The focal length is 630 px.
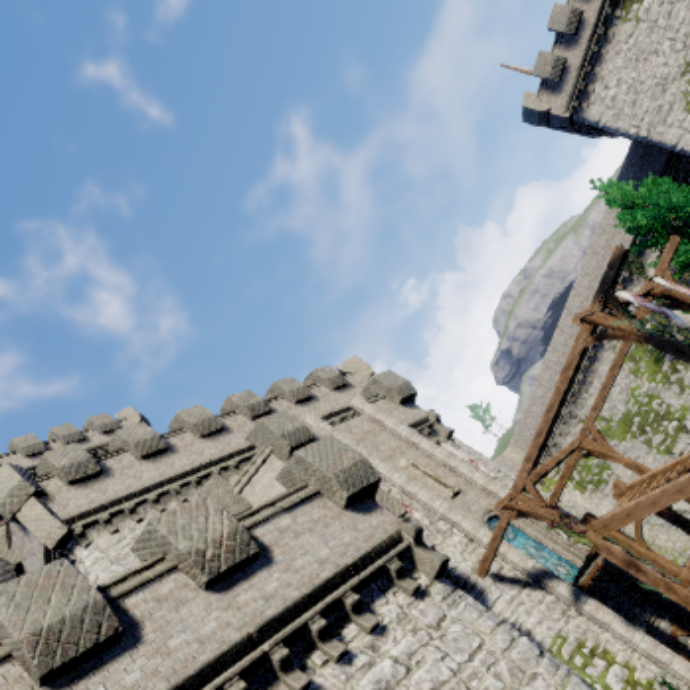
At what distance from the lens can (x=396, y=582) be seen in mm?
13465

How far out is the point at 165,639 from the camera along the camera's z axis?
10.7 meters

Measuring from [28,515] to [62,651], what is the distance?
49.1 ft

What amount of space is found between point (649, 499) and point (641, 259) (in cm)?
2825

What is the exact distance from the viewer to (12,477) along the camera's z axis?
23849mm

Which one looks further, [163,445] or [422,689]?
[163,445]

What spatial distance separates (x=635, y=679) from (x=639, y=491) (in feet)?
18.6

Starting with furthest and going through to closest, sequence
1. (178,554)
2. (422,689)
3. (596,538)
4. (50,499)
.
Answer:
(50,499), (596,538), (178,554), (422,689)

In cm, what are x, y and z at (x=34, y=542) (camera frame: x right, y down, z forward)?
(-1101, 722, 2336)

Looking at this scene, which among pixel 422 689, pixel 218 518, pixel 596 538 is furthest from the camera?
pixel 596 538

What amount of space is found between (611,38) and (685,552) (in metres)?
29.5

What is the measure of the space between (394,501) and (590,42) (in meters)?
32.8

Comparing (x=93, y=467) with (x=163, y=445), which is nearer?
(x=93, y=467)

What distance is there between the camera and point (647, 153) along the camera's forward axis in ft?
130

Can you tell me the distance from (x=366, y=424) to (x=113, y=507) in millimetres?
10426

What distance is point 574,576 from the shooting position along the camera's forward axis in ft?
69.5

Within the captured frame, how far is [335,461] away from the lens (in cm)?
1540

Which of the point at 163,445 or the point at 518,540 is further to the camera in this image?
the point at 163,445

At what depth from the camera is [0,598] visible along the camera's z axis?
408 inches

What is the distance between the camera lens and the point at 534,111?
133ft

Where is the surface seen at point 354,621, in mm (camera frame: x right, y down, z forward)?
(224, 5623, 12337)

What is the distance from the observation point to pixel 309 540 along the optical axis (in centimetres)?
1360

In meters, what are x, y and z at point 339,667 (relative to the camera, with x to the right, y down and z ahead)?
(-0.09, 6.05, 11.37)
